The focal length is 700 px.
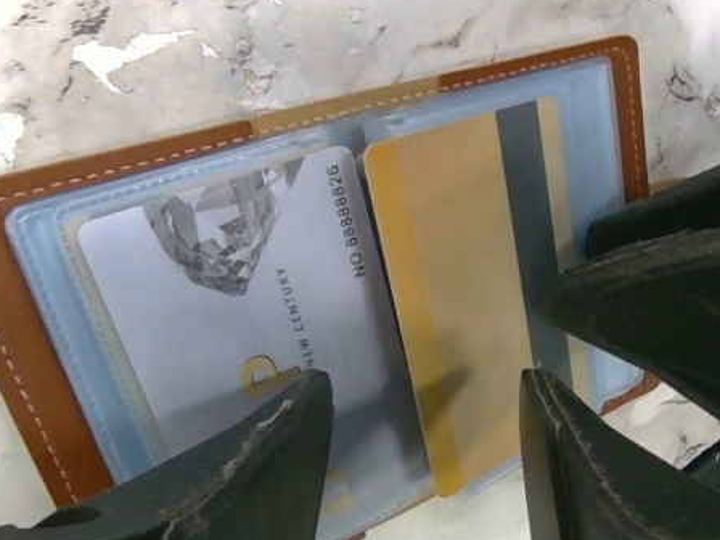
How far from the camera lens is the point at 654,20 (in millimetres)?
180

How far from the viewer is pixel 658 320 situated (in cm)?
14.0

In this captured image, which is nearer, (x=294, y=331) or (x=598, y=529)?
(x=598, y=529)

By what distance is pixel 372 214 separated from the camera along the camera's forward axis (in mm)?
154

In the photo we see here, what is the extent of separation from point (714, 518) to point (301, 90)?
11.5cm

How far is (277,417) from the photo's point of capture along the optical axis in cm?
11.3

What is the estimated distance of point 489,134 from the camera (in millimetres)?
159

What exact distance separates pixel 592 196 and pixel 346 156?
0.068 m

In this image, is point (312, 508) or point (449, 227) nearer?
point (312, 508)

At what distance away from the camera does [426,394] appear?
16.6 centimetres

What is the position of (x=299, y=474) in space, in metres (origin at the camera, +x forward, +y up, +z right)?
(0.114, -0.033, -0.010)

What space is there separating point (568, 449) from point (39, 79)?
110 millimetres

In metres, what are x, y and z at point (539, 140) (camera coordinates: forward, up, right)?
(0.165, 0.031, 0.043)

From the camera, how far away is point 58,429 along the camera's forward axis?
14.4cm

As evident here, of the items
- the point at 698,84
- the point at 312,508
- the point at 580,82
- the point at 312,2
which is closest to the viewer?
the point at 312,508

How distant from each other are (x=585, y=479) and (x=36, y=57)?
116mm

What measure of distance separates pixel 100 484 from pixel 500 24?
5.27 inches

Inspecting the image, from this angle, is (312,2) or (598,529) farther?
(312,2)

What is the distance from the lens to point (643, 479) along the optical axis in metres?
0.081

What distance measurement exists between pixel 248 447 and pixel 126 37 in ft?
0.267

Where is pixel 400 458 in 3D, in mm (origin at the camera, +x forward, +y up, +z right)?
(170, -47, 10)

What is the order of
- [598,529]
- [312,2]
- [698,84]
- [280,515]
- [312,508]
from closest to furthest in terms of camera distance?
[598,529], [280,515], [312,508], [312,2], [698,84]

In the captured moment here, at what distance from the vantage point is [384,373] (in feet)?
0.538
